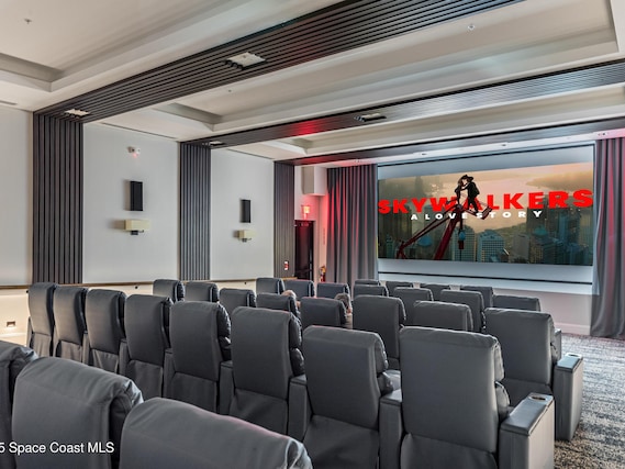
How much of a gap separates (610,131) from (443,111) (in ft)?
10.2

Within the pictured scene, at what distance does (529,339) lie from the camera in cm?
351

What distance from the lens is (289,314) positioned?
9.80 ft

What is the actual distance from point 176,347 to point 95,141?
5168mm

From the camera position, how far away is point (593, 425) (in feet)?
12.9

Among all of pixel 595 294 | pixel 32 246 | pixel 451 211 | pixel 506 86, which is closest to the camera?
pixel 506 86

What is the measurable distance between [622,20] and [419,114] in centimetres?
301

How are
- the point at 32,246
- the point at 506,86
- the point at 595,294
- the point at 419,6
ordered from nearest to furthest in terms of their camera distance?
the point at 419,6 → the point at 506,86 → the point at 32,246 → the point at 595,294

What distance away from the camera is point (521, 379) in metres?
3.64

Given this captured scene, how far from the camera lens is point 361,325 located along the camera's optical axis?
4301 mm

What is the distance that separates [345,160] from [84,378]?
9.38 metres

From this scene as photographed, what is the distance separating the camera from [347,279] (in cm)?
1145

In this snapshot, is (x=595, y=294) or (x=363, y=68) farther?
(x=595, y=294)

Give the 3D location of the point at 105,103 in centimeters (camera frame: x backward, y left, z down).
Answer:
(-610, 273, -173)

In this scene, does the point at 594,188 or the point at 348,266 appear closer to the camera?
the point at 594,188

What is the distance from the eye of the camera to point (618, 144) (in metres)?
7.91

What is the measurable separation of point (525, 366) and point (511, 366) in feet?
0.35

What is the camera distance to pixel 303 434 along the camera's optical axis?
2.91 meters

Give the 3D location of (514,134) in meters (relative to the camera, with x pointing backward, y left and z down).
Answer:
(-7.69, -3.39, -1.68)

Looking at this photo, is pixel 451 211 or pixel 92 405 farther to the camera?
pixel 451 211

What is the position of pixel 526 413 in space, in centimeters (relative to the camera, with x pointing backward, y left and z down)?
(-247, -116, 97)

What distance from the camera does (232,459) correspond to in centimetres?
102

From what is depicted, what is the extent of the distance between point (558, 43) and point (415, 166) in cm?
590
